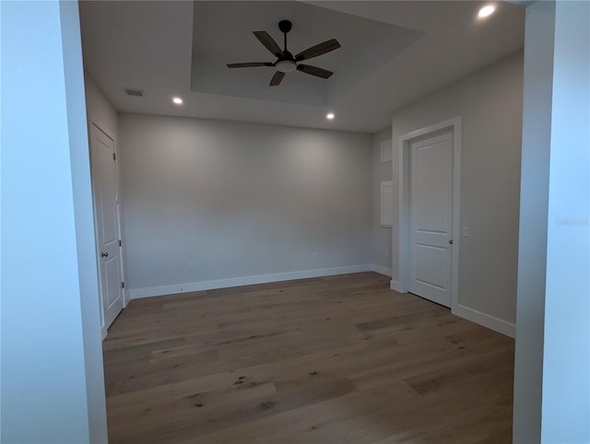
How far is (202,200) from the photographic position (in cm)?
438

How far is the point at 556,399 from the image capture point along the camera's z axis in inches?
47.9

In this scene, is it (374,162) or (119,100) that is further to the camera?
(374,162)

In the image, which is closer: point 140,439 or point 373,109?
point 140,439

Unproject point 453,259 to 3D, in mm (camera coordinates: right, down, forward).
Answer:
(1995, 471, 3336)

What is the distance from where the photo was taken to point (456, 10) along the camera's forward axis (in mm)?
2006

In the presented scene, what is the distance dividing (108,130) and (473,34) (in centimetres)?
409

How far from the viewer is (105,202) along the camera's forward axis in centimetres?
320

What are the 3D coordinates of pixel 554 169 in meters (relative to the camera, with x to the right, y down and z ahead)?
(1.12, -0.23, 1.14)

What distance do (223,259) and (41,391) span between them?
389 cm

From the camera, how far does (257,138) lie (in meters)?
4.63

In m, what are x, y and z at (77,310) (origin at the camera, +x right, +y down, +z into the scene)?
(-0.58, 0.24, 0.71)

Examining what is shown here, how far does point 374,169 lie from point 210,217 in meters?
3.34

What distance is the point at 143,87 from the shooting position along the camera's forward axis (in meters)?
3.09

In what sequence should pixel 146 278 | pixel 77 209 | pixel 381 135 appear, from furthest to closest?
pixel 381 135 → pixel 146 278 → pixel 77 209

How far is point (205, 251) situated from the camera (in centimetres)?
442

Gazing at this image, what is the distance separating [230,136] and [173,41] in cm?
220

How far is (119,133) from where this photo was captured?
3891 millimetres

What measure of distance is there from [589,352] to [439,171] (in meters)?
2.65

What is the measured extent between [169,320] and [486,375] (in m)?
3.29

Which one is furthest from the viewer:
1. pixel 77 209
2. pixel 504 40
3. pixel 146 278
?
pixel 146 278

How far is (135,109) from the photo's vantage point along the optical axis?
149 inches

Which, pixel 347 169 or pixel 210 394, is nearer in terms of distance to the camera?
pixel 210 394
